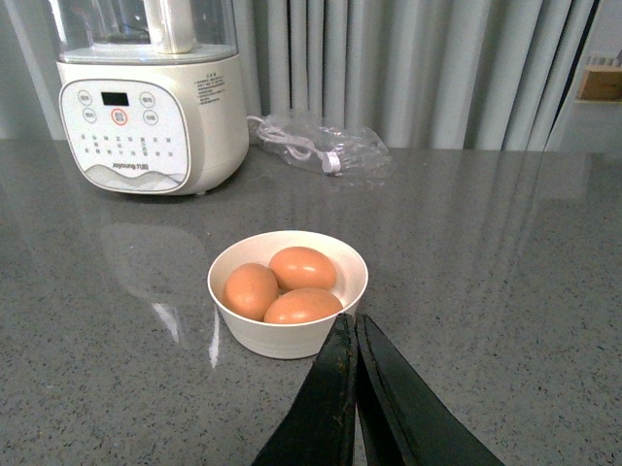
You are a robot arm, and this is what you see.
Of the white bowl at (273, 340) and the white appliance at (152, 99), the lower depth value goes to the white bowl.
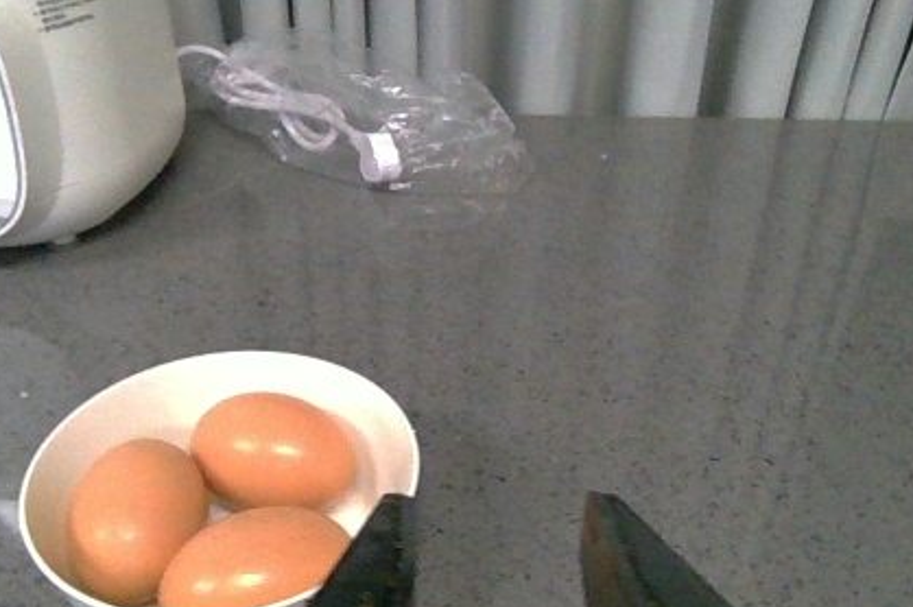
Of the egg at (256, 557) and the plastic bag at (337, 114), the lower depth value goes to the egg.
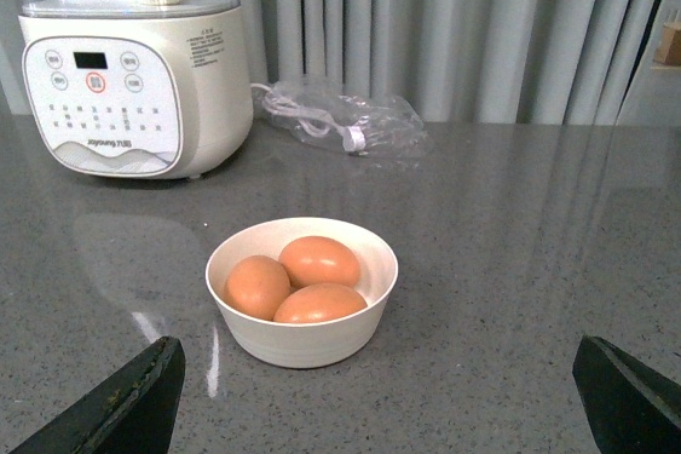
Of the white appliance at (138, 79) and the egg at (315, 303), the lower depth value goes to the egg.
